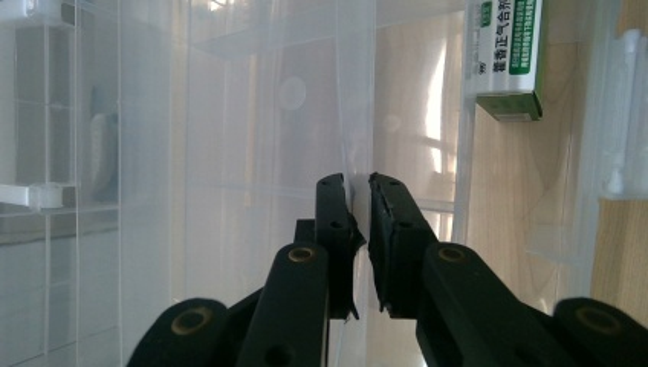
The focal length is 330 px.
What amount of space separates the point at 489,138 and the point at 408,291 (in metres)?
0.20

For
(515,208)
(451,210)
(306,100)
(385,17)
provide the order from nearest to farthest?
(306,100)
(515,208)
(451,210)
(385,17)

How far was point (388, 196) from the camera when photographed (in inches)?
3.66

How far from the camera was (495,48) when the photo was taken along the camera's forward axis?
152mm

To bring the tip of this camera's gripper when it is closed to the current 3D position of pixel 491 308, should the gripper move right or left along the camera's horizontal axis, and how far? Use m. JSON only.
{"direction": "right", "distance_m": 0.018}

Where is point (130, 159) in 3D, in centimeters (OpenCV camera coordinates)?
(-16.5, -1.9, 28.1)

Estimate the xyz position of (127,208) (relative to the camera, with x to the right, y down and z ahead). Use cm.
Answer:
(-16.8, 2.3, 28.3)

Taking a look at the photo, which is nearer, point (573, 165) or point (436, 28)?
point (573, 165)

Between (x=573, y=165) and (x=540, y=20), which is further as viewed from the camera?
(x=573, y=165)

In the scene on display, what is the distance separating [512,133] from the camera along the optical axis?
23.2 centimetres

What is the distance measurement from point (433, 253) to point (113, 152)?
0.30m

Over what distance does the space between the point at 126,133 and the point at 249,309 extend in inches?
10.78

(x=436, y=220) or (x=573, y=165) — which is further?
(x=436, y=220)

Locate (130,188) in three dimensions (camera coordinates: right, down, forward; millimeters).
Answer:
(-165, 6, 282)

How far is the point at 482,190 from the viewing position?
9.64 inches

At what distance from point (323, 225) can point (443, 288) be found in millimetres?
31

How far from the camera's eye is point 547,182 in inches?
8.72

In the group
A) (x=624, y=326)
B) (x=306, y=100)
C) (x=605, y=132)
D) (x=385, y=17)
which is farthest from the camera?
(x=385, y=17)

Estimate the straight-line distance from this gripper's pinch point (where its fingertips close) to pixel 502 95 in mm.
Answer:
96

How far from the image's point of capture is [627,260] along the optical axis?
0.20 meters

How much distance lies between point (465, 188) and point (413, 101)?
0.08m

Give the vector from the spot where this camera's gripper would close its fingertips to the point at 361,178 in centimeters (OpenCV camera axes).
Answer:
(0.3, -0.8, 0.2)

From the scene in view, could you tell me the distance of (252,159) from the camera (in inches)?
9.13

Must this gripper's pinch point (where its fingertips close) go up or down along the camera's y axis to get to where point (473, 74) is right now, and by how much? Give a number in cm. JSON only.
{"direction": "up", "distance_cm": 5.9}

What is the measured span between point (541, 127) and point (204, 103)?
0.24 meters

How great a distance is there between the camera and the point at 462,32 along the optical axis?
0.25 meters

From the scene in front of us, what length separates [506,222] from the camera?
0.24m
